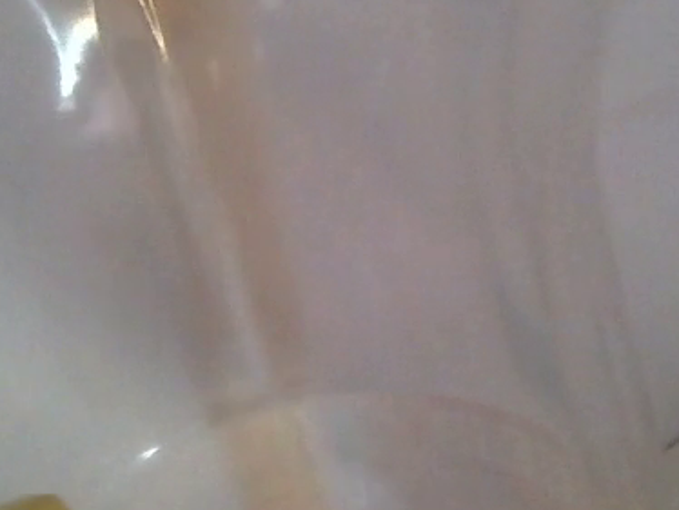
estimated depth of pixel (607, 95): 266 mm
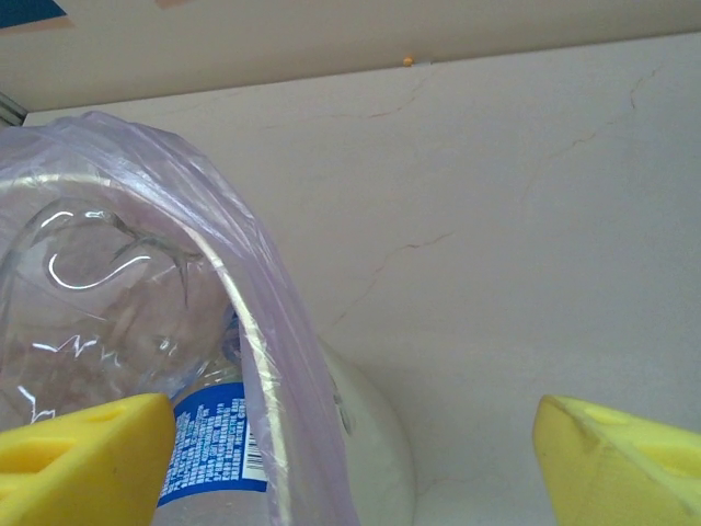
estimated depth of pixel (150, 181): 129 mm
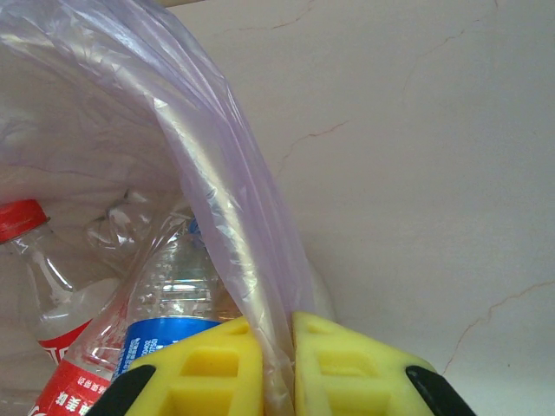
estimated depth of pixel (27, 120): 154 mm
